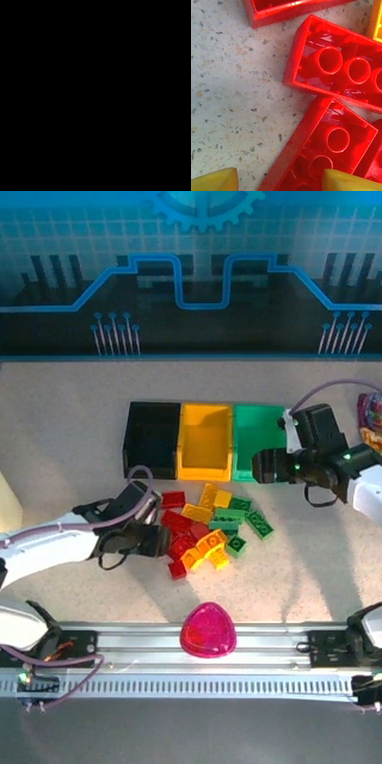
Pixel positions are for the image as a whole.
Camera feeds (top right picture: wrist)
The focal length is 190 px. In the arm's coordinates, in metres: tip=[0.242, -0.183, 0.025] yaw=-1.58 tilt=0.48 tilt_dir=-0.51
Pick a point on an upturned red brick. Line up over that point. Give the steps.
Upturned red brick: pixel (319, 158)
Where the gripper would land: (278, 178)
Gap right in the image ≈ 0.020 m
Gap up in the image ≈ 0.011 m
Image right, in the arm's axes = (cos(yaw), sin(yaw)) = (cos(-1.58), sin(-1.58)) = (-0.009, -1.000)
Image up, in the arm's axes = (-sin(yaw), cos(yaw)) = (1.000, -0.009)
Move = gap right * image right + gap up * image up = 0.020 * (-0.009, -1.000) + 0.011 * (1.000, -0.009) = (0.011, -0.020) m
New position = tip + move = (0.242, -0.183) + (0.011, -0.020) = (0.253, -0.203) m
Length of the move = sqrt(0.011^2 + (-0.020)^2) = 0.023 m
Lined up already (within 0.02 m)? 0.023 >= 0.02, so no
